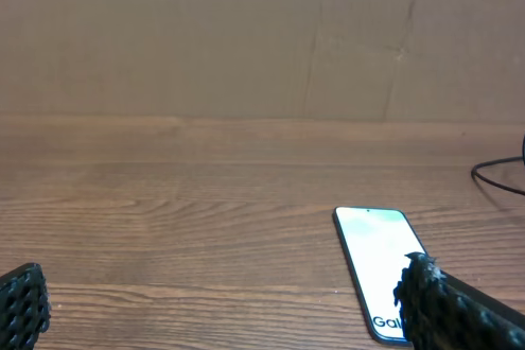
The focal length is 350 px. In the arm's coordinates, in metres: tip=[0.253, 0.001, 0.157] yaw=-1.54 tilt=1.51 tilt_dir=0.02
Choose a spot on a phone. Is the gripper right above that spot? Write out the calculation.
Phone: at (378, 237)
Where the gripper would land: below the picture
Gap right in the picture ≈ 0.172 m
Gap up in the picture ≈ 0.194 m
Picture right, in the arm's axes = (cos(yaw), sin(yaw)) = (cos(-1.54), sin(-1.54)) = (0.031, -1.000)
Picture up, in the arm's axes = (-sin(yaw), cos(yaw)) = (1.000, 0.031)
Move = gap right × picture right + gap up × picture up = 0.172 × (0.031, -1.000) + 0.194 × (1.000, 0.031) = (0.199, -0.166) m
New position = tip + move = (0.253, 0.001) + (0.199, -0.166) = (0.452, -0.165) m
Length of the move = √(0.199² + (-0.166)²) = 0.259 m
Lined up (within 0.02 m)? 0.259 ≥ 0.02, so no
